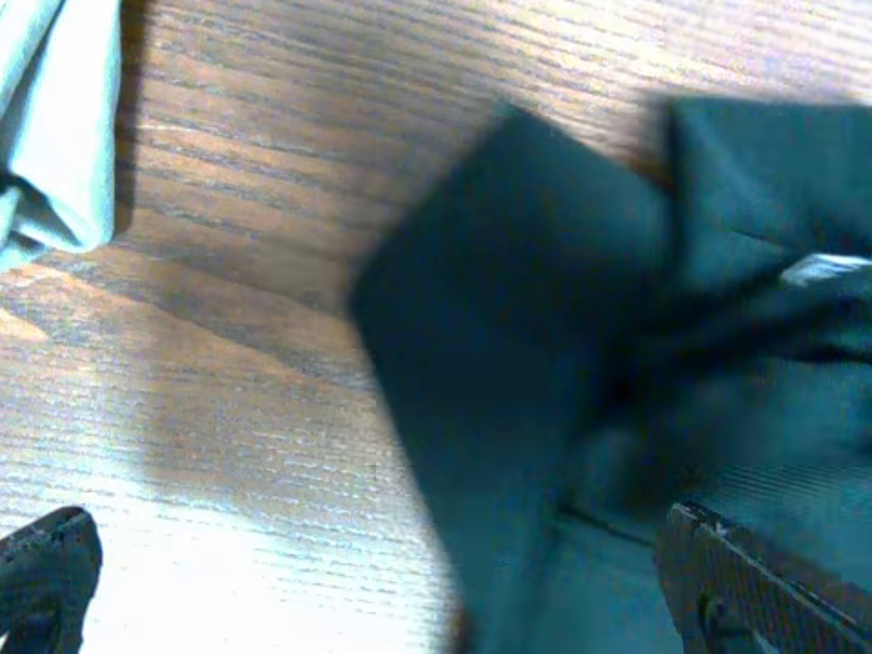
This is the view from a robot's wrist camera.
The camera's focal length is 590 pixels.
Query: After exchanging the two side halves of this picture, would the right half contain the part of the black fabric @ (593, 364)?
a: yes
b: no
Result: b
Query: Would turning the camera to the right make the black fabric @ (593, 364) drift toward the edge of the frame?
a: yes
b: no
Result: b
